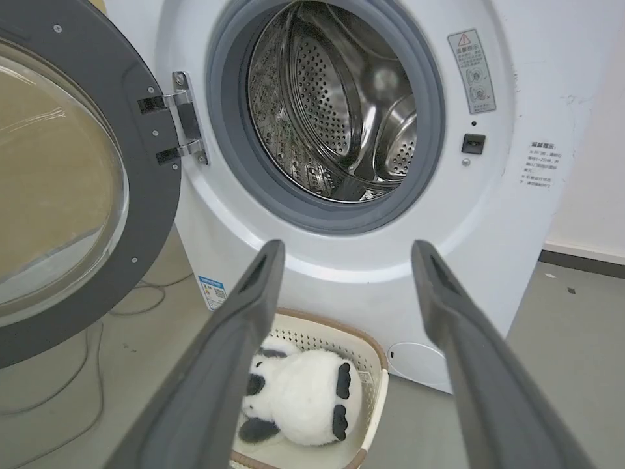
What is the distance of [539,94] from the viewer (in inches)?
10.63

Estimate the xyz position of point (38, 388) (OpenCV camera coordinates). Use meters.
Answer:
(-0.562, 0.316, 0.675)

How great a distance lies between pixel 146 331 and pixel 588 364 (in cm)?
98.1

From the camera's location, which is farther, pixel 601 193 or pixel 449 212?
pixel 601 193

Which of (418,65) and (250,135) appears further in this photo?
(250,135)

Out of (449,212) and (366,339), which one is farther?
(366,339)

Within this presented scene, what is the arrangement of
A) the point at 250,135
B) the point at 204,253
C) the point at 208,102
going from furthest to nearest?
the point at 204,253 > the point at 250,135 > the point at 208,102

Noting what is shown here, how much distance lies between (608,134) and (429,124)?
58.7 centimetres

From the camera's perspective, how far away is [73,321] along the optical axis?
45.6 centimetres

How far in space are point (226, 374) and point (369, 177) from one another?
0.795 m

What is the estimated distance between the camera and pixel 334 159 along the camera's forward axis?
839mm

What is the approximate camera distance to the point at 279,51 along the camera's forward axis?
734 millimetres

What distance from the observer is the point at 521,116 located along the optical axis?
0.286 m

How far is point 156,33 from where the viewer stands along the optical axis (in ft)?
1.416

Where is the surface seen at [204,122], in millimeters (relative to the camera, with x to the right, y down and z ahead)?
(-163, -169, 497)

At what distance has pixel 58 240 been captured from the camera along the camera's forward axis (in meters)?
0.414

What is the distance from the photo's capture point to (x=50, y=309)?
0.427m

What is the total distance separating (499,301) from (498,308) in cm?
1.3

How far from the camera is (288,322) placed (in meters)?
0.598

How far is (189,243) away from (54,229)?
0.262 meters

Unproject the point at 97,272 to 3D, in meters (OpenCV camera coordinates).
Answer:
(-0.296, 0.053, 0.460)

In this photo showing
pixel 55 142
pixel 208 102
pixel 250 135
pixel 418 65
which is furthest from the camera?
pixel 250 135

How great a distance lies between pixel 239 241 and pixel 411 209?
313 millimetres
